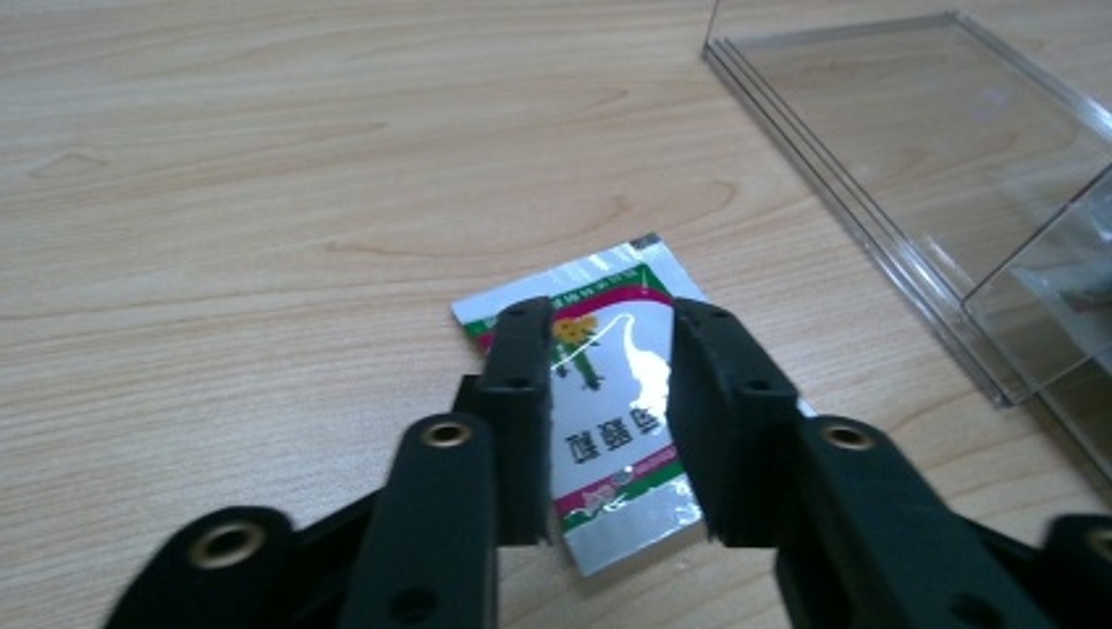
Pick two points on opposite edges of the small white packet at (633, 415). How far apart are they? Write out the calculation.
Physical size ≈ 7.8 cm
Edge pixels: (561, 269), (687, 525)
Apparent size = √((687 − 561)² + (525 − 269)²) = 285 px
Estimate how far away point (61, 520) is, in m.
0.125
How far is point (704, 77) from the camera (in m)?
0.245
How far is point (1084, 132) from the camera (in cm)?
24.0
